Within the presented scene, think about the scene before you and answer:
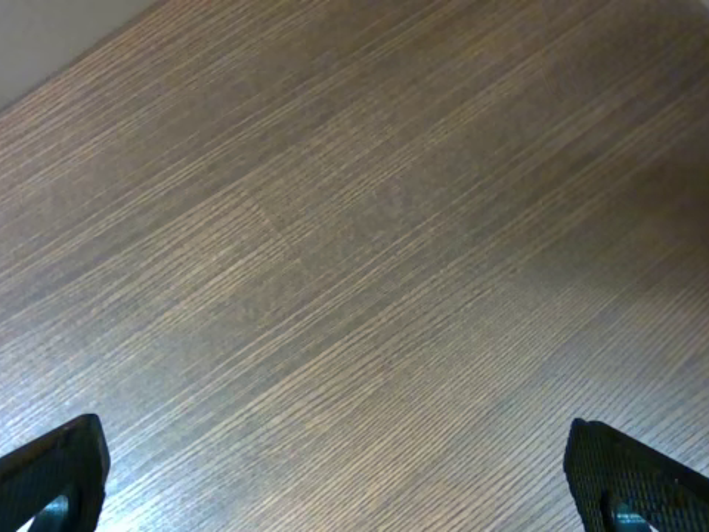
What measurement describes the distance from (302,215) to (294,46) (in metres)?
0.116

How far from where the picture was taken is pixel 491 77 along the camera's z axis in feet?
1.024

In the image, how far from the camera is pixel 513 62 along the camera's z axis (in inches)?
12.36

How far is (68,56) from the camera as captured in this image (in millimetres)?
301

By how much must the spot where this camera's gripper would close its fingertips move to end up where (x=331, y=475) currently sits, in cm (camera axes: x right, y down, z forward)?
(-1.2, 8.3, 17.5)

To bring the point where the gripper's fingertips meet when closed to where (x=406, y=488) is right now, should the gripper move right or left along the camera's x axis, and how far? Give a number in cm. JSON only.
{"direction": "right", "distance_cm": 3.1}

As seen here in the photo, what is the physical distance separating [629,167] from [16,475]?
1.100 ft

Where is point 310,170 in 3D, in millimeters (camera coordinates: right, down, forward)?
(-27, -60, 301)

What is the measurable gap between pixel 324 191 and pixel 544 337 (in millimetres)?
159

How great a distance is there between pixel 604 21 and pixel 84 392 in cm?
40.5

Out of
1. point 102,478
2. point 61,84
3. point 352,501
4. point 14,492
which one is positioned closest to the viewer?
point 14,492

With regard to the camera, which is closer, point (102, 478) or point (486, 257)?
point (102, 478)

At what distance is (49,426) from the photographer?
27.4 cm

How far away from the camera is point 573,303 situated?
0.940 ft

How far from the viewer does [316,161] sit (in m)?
0.302

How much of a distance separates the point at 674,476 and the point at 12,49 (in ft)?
1.149

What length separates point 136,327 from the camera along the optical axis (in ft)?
0.931

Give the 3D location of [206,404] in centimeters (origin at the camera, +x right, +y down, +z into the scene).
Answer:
(-8.6, 8.0, 27.6)

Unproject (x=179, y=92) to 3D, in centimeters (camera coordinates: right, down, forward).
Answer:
(-11.4, -11.3, 30.9)

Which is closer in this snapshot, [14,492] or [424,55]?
[14,492]

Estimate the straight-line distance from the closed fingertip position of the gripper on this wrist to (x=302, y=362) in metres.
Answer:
0.189

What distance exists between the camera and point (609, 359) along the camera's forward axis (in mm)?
281

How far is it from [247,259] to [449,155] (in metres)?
0.142

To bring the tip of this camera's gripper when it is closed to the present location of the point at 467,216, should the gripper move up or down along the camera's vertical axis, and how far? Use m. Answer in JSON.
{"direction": "up", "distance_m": 0.065}

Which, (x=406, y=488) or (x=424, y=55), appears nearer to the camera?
(x=406, y=488)

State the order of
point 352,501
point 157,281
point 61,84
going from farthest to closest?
point 61,84, point 157,281, point 352,501

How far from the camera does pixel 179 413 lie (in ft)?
0.904
